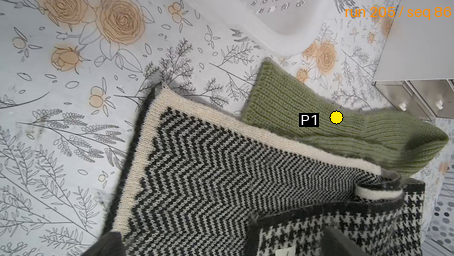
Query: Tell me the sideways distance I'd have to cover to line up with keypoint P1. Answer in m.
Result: right by 0.189
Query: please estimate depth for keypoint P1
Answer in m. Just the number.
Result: 0.334
